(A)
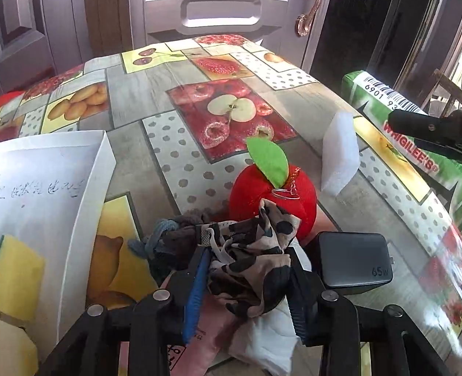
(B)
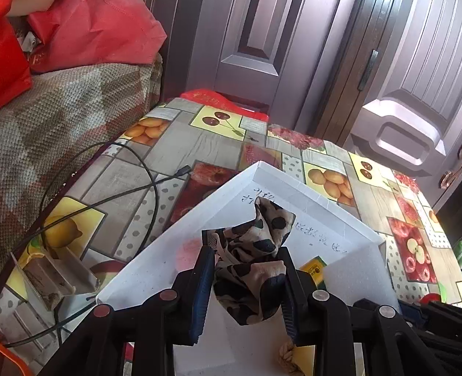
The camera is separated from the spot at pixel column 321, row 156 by 50.6 cm.
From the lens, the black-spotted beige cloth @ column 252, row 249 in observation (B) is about 10.7 cm away.
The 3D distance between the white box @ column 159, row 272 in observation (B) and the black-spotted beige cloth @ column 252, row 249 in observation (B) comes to 16.2 cm.
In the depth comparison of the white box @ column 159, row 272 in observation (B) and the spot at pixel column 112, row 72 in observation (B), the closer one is the white box @ column 159, row 272 in observation (B).
